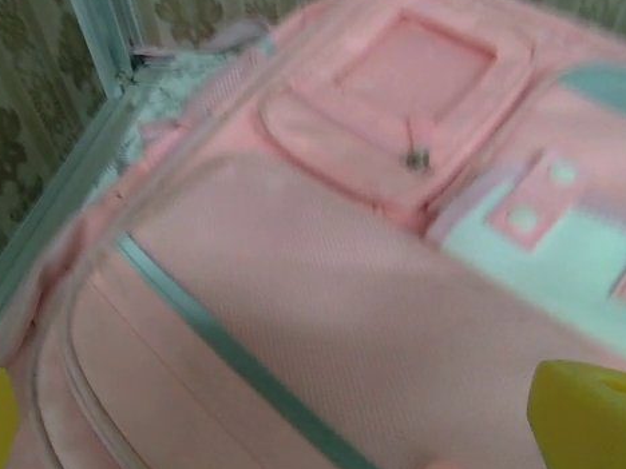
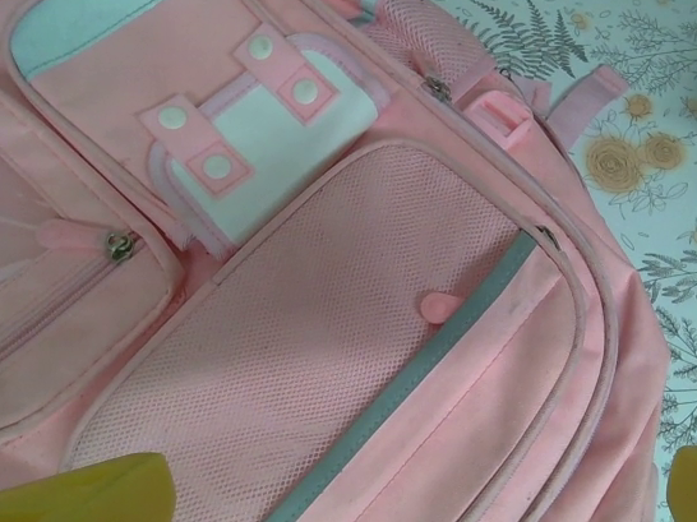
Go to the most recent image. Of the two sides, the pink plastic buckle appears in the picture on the right.
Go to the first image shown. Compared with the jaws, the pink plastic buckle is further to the right in the image.
